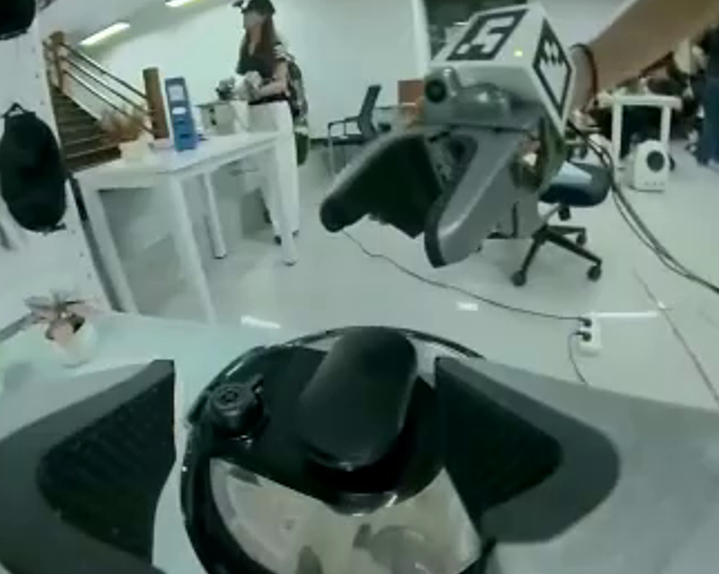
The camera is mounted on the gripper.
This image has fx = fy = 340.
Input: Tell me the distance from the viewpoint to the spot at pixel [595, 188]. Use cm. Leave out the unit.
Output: 131.0
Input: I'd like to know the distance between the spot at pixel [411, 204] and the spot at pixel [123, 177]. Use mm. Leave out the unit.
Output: 1198
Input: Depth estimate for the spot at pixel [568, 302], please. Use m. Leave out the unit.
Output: 1.438
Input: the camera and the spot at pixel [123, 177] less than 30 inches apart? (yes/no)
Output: no
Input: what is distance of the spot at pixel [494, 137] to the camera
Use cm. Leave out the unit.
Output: 18.2
